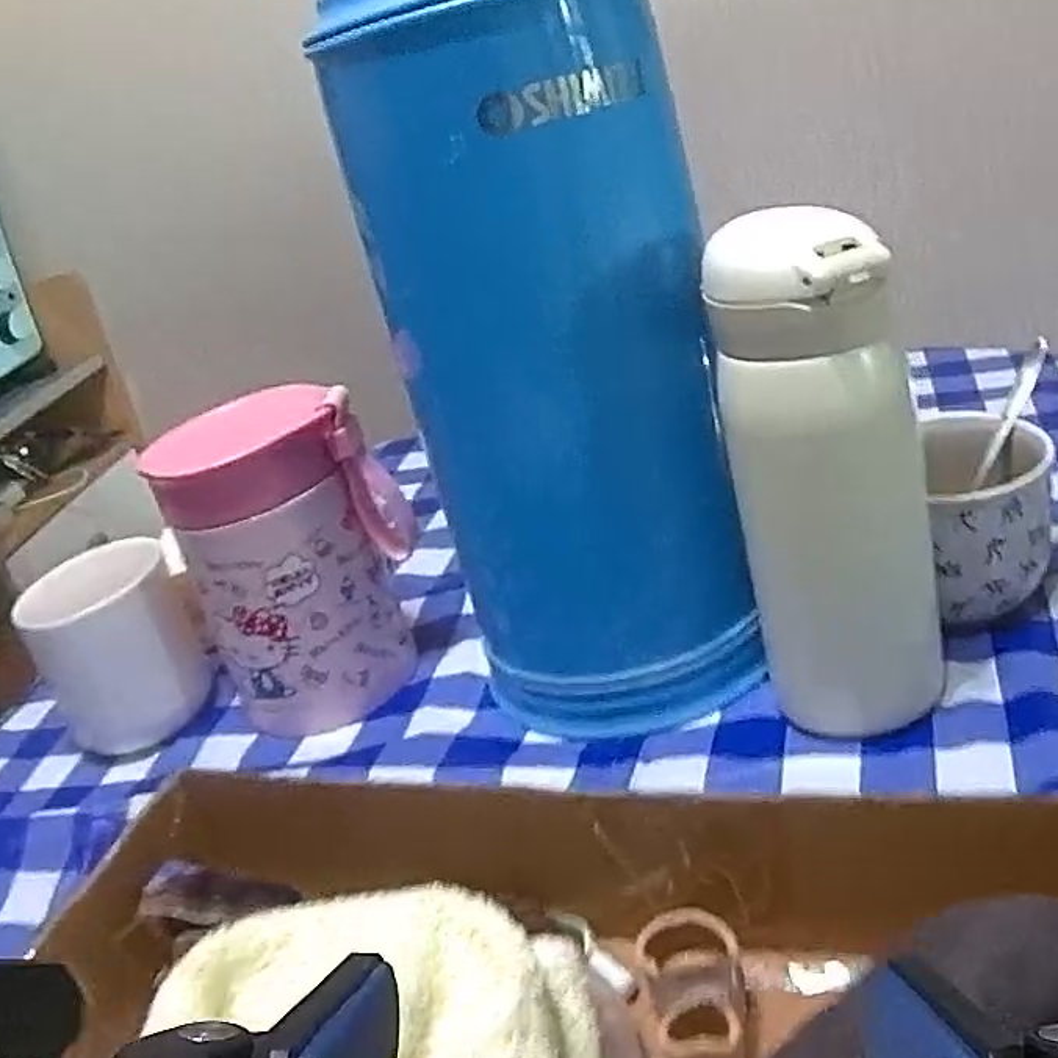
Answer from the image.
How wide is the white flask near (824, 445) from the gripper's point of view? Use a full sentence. The white flask near (824, 445) measures 64 millimeters across.
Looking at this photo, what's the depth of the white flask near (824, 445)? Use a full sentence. The distance between the lens and the white flask near (824, 445) is 368 millimeters.
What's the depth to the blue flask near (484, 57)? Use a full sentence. The depth of the blue flask near (484, 57) is 331 millimeters.
